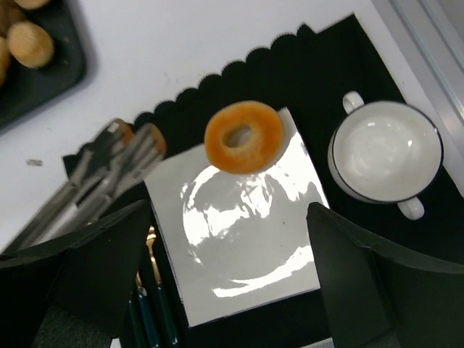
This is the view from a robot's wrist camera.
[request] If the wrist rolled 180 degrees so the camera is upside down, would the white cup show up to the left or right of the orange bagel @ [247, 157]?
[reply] Left
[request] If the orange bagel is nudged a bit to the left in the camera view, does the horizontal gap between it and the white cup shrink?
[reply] No
